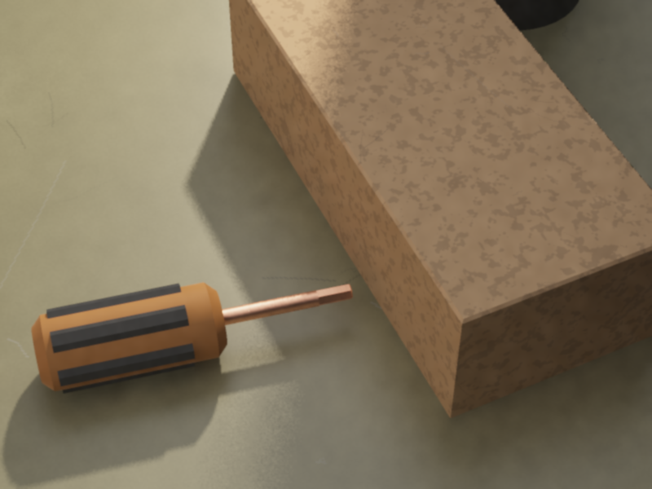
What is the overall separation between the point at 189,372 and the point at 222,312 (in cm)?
2.3

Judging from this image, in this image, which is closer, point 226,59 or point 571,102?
point 571,102

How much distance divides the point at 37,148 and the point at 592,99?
0.184 m

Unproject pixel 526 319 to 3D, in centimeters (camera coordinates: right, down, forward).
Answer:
(5.3, 2.0, 37.5)

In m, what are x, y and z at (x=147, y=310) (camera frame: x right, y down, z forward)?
(-0.049, 0.018, 0.392)

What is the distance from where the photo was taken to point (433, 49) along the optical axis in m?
0.427

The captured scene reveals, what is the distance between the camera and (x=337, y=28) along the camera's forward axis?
43.3cm

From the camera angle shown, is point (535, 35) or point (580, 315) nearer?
point (580, 315)

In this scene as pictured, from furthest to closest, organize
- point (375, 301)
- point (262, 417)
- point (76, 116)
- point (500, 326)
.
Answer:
point (76, 116), point (375, 301), point (262, 417), point (500, 326)

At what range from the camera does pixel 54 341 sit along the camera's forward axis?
38.5 cm

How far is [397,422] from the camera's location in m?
0.396

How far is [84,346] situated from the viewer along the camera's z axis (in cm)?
38.7

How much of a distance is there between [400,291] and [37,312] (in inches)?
4.26

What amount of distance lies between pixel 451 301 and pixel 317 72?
9.2cm

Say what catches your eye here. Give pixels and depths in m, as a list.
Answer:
- screwdriver [147, 332]: 0.390 m

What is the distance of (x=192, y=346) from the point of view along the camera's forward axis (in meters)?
0.393

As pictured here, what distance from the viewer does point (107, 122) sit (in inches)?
18.52

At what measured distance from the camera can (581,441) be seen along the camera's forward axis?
1.285ft
